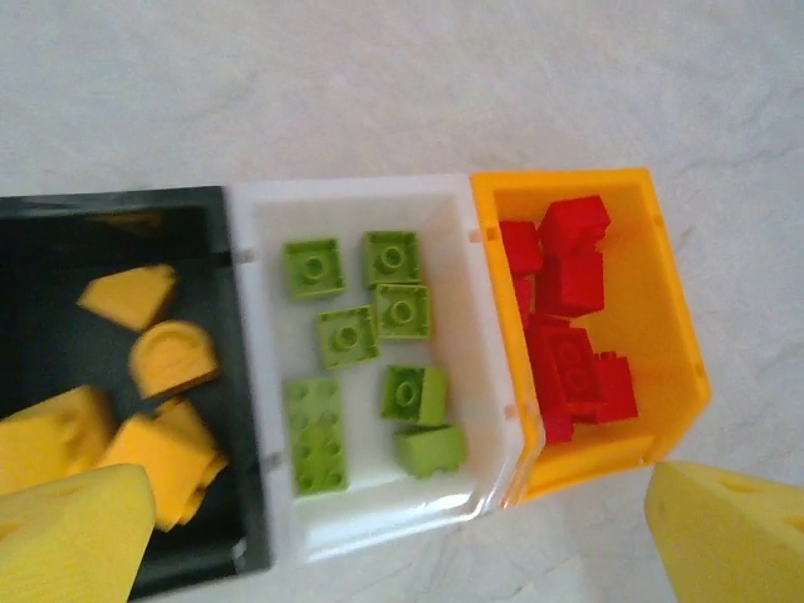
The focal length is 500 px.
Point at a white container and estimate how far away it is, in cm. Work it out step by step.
Location: (386, 505)
Opposite edges: (356, 179), (402, 534)
Apparent size = √((402 − 356)² + (534 − 179)²) = 358 px
Real size ≈ 18.2 cm
Distance = focal length × real size ÷ apparent size = 500 × 18.2 ÷ 358 = 25.4 cm
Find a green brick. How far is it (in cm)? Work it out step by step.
Location: (310, 398)
Opposite edges: (310, 378), (320, 492)
Apparent size = √((320 − 310)² + (492 − 378)²) = 114 px
Real size ≈ 6.2 cm
Distance = focal length × real size ÷ apparent size = 500 × 6.2 ÷ 114 = 27.2 cm
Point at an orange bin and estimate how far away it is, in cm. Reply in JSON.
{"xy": [643, 325], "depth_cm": 30.1}
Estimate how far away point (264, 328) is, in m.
0.214
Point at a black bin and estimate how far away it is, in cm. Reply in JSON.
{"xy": [63, 241], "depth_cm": 22.8}
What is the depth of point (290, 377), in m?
0.286
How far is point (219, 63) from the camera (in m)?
0.314
